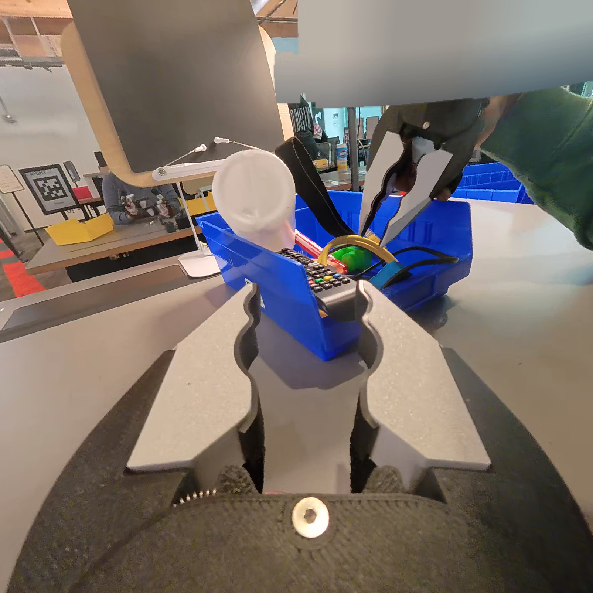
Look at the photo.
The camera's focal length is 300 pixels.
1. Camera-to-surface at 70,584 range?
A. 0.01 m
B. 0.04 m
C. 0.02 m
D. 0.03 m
B.
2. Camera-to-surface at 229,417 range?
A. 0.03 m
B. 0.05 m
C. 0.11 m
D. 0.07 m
D.
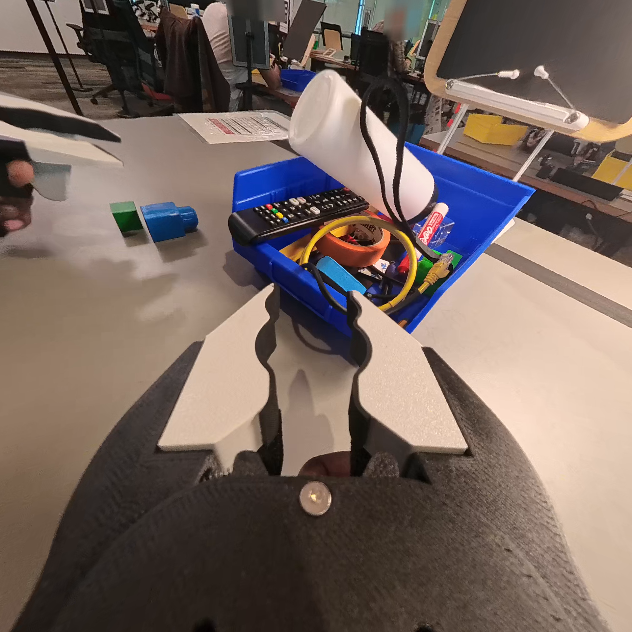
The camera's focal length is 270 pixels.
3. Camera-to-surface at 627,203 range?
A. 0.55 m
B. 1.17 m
B.
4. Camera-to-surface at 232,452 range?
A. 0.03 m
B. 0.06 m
B.
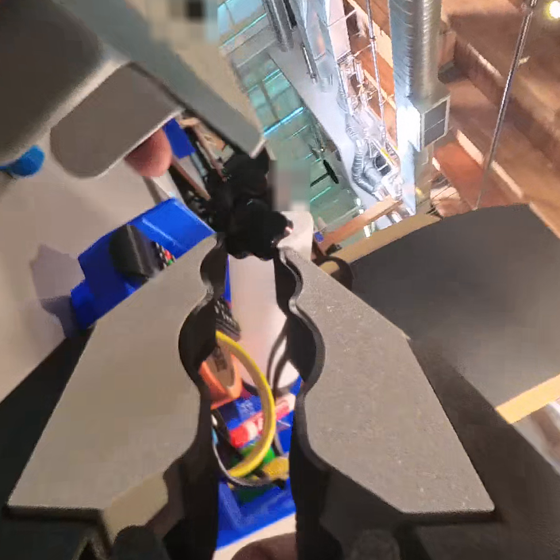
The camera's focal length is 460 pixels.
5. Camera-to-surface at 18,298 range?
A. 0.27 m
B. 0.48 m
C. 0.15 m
A.
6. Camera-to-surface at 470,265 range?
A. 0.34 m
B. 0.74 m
B.
